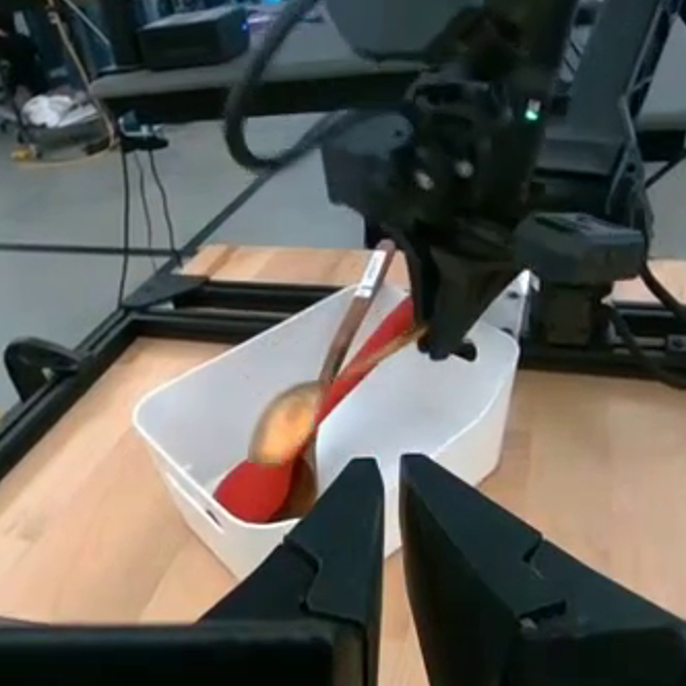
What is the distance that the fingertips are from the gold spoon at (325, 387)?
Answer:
301 millimetres
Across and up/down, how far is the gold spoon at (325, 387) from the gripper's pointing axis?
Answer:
left by 8 millimetres and down by 99 millimetres
